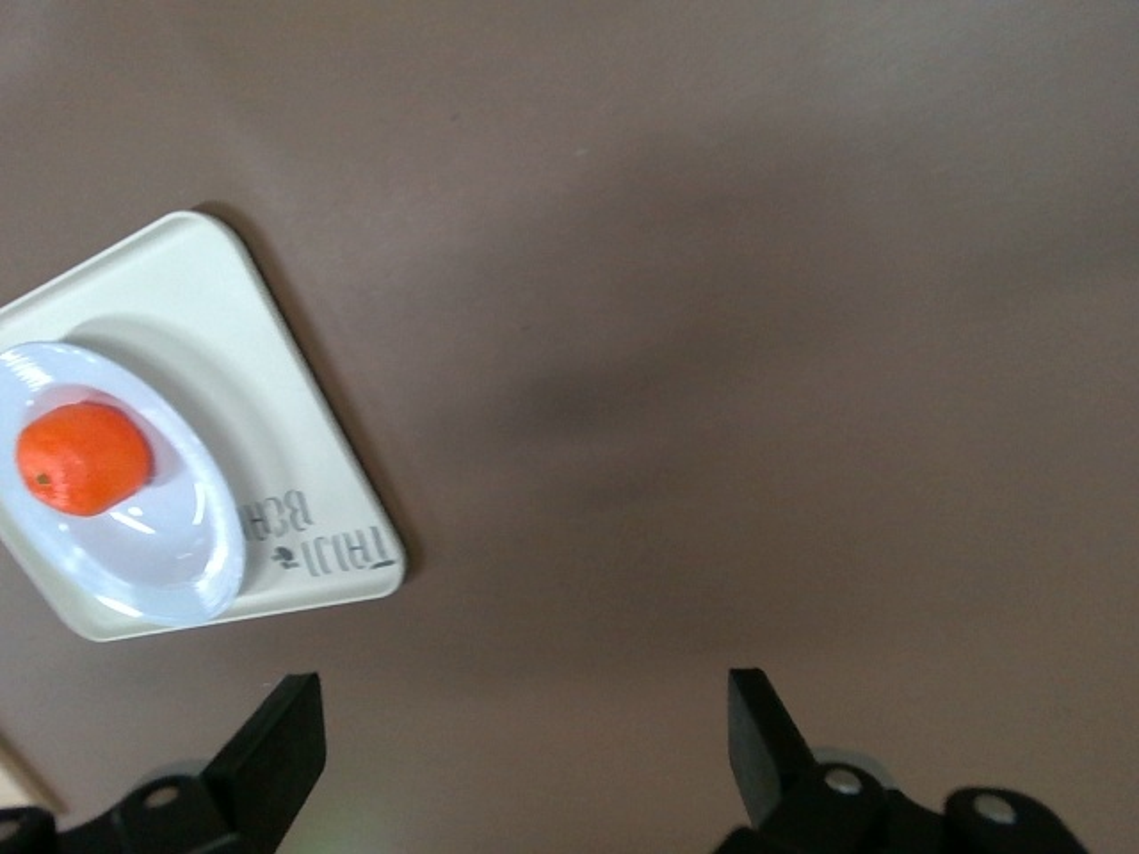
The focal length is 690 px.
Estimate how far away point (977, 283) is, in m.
0.285
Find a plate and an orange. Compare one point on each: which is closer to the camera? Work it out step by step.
Plate: at (161, 555), depth ≈ 53.2 cm
Orange: at (84, 458), depth ≈ 43.4 cm
Depths: 43.4 < 53.2
Closer: orange
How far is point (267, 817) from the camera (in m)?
0.120
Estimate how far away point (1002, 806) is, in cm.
9.5
